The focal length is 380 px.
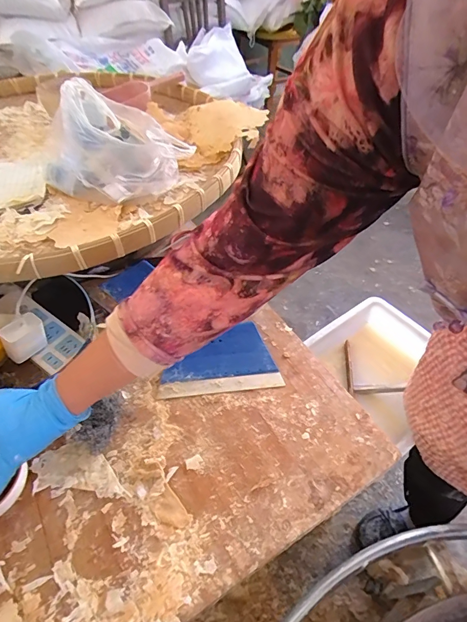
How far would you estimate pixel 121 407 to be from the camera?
22.77 inches

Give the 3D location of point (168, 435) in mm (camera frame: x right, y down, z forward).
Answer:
(-94, 181, 555)

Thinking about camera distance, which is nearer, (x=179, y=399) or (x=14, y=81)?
(x=179, y=399)

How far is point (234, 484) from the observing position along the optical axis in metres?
0.509

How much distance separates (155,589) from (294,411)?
0.930ft

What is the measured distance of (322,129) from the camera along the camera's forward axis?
0.723 ft

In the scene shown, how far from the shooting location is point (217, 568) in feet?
1.468

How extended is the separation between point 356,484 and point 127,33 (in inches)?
65.50

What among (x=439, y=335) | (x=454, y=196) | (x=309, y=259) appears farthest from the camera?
(x=439, y=335)

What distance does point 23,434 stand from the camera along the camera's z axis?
402 mm

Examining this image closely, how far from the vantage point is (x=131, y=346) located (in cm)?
36.8

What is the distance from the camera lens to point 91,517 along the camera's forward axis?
48.4 cm

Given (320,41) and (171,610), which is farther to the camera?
(171,610)

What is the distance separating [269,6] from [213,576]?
2185mm

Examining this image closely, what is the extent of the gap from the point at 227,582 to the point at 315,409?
0.253 m

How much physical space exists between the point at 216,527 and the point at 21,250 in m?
0.460

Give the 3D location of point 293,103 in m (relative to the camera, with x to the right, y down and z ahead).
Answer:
(0.036, -0.126, 0.232)

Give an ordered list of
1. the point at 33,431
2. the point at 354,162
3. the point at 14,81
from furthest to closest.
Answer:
the point at 14,81
the point at 33,431
the point at 354,162

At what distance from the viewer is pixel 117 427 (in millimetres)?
564

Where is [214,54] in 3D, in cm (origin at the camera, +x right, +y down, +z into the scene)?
(-7.6, -101.6, 150.6)

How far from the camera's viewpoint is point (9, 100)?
913 mm

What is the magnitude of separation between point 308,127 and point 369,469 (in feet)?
1.517
